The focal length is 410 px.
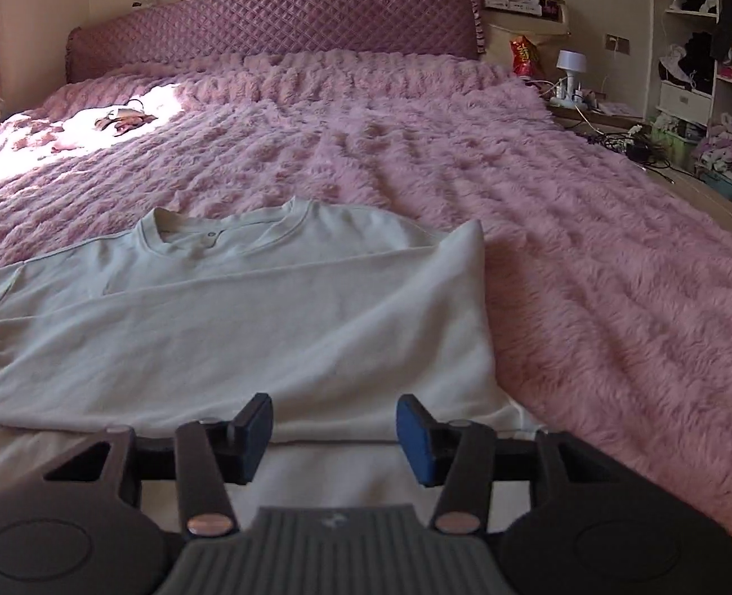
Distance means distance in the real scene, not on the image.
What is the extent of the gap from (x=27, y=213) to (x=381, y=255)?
0.597m

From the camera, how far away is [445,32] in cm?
151.9

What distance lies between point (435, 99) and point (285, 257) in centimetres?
101.3

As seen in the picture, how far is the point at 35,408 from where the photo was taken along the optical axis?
20.2 cm

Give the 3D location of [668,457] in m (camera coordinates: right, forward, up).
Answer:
(0.167, 0.174, -0.085)

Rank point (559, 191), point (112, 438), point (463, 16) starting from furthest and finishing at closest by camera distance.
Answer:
point (463, 16) > point (559, 191) > point (112, 438)

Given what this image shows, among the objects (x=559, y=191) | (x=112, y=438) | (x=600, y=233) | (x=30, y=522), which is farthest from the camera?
(x=559, y=191)

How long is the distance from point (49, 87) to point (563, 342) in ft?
7.324

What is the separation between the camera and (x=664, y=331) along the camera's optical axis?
25.8 cm

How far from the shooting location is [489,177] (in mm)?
551

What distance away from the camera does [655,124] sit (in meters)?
1.820

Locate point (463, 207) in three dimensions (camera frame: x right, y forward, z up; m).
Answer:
(0.108, 0.451, 0.099)

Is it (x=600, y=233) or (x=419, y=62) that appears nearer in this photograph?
(x=600, y=233)

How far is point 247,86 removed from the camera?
1.266 meters

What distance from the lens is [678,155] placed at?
1666 millimetres

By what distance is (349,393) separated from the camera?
0.740 ft

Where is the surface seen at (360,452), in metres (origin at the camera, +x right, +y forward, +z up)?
(-0.002, 0.194, -0.074)

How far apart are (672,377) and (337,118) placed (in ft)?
3.167

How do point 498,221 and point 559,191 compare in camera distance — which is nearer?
point 498,221

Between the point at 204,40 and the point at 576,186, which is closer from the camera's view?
the point at 576,186

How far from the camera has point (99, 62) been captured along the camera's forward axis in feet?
4.920

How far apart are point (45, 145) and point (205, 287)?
128.0 centimetres

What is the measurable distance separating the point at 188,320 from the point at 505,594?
10.92 inches
